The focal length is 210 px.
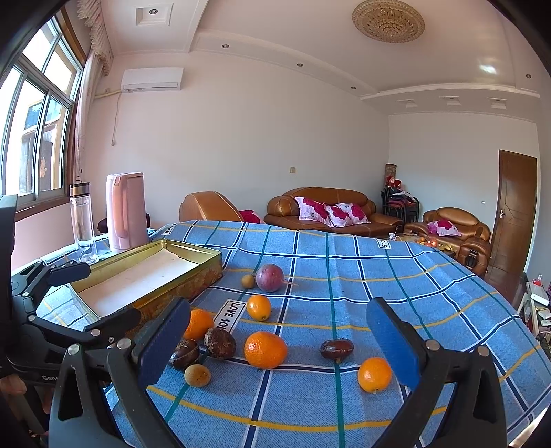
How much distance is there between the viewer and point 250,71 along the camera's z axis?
2.291m

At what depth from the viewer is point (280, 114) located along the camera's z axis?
2.710m

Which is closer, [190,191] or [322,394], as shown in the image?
[322,394]

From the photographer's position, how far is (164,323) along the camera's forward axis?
7.7 centimetres

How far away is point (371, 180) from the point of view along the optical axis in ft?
12.798

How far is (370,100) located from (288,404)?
4582mm

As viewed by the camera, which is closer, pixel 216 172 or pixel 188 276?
pixel 188 276

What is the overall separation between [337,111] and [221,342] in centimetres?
392.5

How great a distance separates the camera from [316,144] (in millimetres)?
3119

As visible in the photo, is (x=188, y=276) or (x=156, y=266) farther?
(x=156, y=266)

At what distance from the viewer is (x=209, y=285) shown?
38.3 cm

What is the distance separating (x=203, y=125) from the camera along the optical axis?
2274 mm

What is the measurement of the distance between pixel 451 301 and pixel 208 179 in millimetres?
2675

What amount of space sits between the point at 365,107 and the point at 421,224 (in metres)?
2.534

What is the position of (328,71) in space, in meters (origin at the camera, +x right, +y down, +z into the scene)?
(0.793, -2.621, 2.509)

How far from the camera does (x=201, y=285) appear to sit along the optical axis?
357 mm

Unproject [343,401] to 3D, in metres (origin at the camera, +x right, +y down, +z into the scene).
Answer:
(0.065, 0.162, 0.155)

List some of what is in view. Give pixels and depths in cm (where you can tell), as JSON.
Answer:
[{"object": "clear bottle", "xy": [82, 215]}, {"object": "empty gold tin tray", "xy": [203, 257]}, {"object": "purple round fruit", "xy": [269, 277], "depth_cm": 35.9}, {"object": "pink kettle", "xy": [124, 210], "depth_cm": 44.7}]
